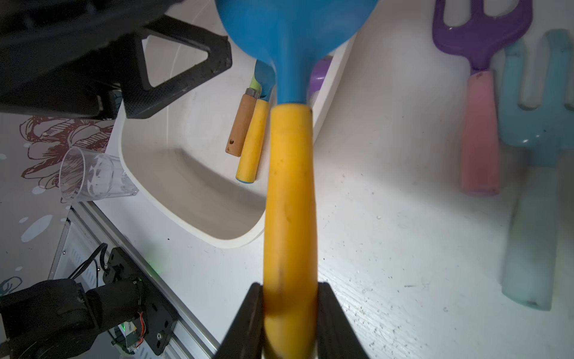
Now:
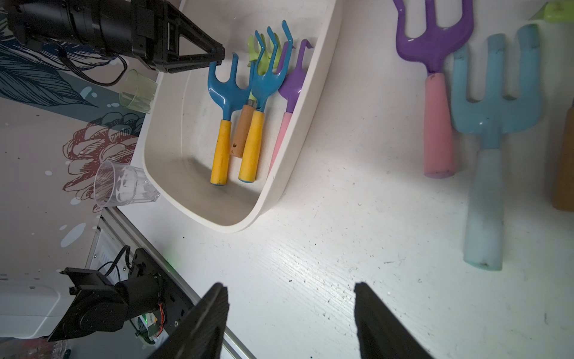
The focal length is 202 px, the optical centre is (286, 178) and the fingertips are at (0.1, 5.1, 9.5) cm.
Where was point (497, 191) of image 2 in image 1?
[550, 218]
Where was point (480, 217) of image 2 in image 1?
[527, 248]
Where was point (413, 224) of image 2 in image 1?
[442, 245]
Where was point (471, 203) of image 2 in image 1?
[513, 227]
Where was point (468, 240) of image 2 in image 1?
[509, 271]
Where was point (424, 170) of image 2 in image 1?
[460, 185]
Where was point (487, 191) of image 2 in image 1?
[537, 217]
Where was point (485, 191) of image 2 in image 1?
[534, 217]
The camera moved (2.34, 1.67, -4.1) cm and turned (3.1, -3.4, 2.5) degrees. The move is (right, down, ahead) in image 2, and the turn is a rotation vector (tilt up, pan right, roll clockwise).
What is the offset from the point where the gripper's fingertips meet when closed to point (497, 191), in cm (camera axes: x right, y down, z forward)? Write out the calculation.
Match in image 1: (550, 218)
Lens distortion: small
With the camera's turn undone = (550, 218) rotated by (-3.1, 3.4, -2.5) degrees = (591, 220)
Shift in x = 591 - 497 = 94 px
Pixels from centre = 591 - 286 = 305 px
Depth = (focal length · move right - pixels from centre · move ahead) / shift = (202 · 2.34 - 305 · (-4.1)) / 94 = (472.68 - (-1250.5)) / 94 = 1723.18 / 94 = 18.3 cm
Right of the camera ≈ 19.3 cm
Down from the camera ≈ 1.1 cm
Offset = (right, down, depth) - fingertips = (19.3, 1.1, 18.3) - (0.1, 5.1, 9.5) = (19.2, -4.0, 8.8) cm
Between the fingers? no
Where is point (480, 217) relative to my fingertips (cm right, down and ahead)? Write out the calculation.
Match in image 1: (527, 248)
Lens distortion: small
With the camera's turn undone = (527, 248) rotated by (-3.1, 3.4, -2.5) degrees = (567, 255)
Shift in x = 567 - 480 = 87 px
Pixels from centre = 567 - 286 = 281 px
Depth = (focal length · move right - pixels from centre · move ahead) / shift = (202 · 2.34 - 281 · (-4.1)) / 87 = (472.68 - (-1152.1)) / 87 = 1624.78 / 87 = 18.7 cm
Right of the camera ≈ 18.1 cm
Down from the camera ≈ 3.4 cm
Offset = (right, down, depth) - fingertips = (18.1, 3.4, 18.7) - (0.1, 5.1, 9.5) = (18.0, -1.7, 9.2) cm
Between the fingers? no
